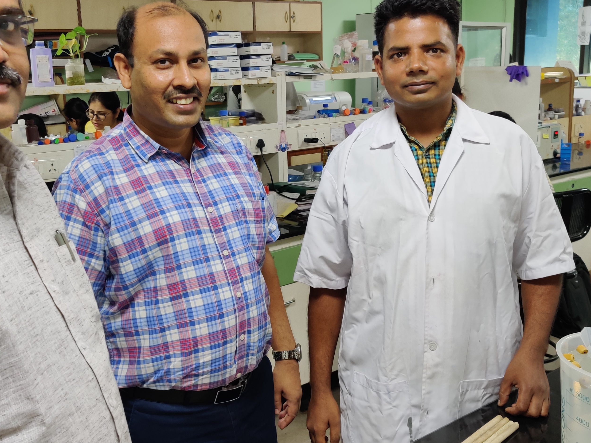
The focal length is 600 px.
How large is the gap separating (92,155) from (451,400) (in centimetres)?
99

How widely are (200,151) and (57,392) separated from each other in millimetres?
772

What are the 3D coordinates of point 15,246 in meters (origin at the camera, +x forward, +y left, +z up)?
(0.85, 0.40, -0.04)

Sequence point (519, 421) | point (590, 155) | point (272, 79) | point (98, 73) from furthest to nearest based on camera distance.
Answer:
1. point (98, 73)
2. point (590, 155)
3. point (272, 79)
4. point (519, 421)

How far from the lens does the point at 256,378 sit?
1.43 metres

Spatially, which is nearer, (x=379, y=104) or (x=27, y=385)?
(x=27, y=385)

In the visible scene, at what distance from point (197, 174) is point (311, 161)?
256cm

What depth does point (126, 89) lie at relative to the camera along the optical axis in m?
1.51

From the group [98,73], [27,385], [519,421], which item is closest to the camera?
[27,385]

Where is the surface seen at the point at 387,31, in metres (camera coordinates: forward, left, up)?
(1.52, -0.23, 0.48)

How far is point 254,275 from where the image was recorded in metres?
1.40

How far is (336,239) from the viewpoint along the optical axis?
1.51 meters

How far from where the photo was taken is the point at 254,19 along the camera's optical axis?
617cm

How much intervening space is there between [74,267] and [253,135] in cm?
254

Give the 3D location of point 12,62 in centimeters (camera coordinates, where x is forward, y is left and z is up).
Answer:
(81, 39, 22)

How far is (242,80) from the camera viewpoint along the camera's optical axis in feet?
10.8

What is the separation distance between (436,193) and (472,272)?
0.65 ft

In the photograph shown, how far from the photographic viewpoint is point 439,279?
4.55 ft

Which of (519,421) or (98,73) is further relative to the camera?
(98,73)

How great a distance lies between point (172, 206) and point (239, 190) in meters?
0.20

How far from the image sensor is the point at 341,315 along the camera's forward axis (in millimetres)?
1581

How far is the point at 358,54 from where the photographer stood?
15.2ft

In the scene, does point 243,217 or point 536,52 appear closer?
point 243,217
